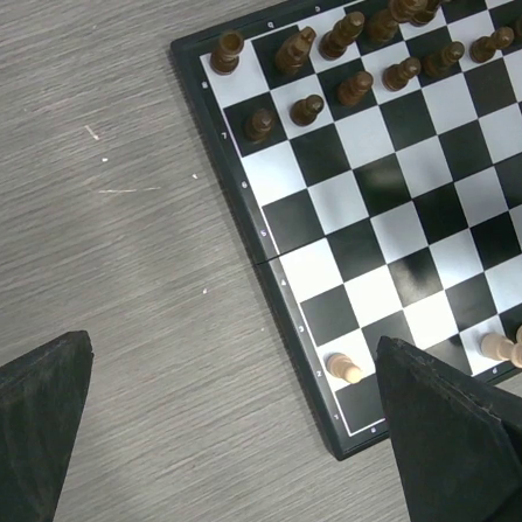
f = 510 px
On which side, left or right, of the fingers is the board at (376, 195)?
Right
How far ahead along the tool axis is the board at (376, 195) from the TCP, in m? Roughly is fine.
0.17 m
